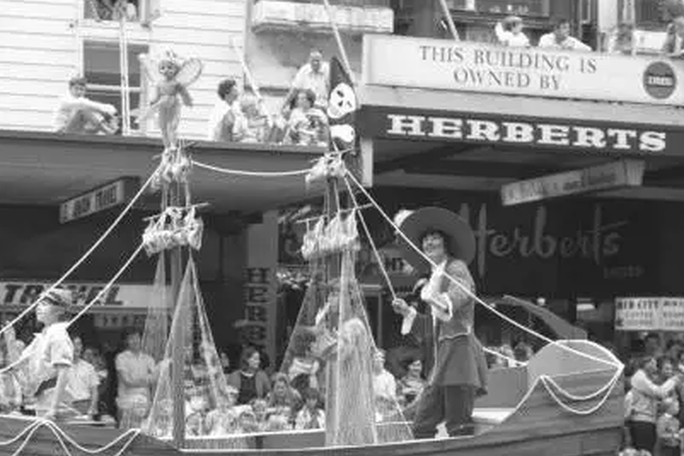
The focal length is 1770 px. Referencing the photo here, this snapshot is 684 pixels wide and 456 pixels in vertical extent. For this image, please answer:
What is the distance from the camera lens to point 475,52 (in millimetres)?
23468

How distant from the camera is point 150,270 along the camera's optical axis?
2539 cm

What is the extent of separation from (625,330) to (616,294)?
2190mm

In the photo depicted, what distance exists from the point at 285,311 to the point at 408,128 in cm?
493

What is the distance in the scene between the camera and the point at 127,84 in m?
24.5

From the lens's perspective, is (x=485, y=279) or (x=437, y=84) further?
(x=485, y=279)

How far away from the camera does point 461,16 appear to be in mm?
27916

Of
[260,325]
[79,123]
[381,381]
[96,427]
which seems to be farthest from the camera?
[260,325]

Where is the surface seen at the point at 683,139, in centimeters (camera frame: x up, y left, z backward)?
(119, -459, -2427)

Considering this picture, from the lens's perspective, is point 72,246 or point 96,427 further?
point 72,246

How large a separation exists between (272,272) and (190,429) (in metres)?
11.8

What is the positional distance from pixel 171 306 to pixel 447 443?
2340 mm

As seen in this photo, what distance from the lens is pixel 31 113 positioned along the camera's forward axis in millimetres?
25250

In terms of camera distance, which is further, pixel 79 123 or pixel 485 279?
pixel 485 279

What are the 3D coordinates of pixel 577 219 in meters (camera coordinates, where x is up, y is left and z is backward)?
(0.13, -3.86, -29.45)

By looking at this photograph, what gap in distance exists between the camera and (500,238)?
28709mm

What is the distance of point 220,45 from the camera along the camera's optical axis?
85.6ft

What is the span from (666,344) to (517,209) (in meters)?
3.45

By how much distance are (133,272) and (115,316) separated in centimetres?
69

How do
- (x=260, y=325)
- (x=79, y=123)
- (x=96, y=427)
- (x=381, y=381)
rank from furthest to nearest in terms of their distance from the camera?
(x=260, y=325) → (x=79, y=123) → (x=381, y=381) → (x=96, y=427)

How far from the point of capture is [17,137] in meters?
20.0

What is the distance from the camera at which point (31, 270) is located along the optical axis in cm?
2487

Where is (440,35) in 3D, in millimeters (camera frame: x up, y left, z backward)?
(2969, -1518, -27585)
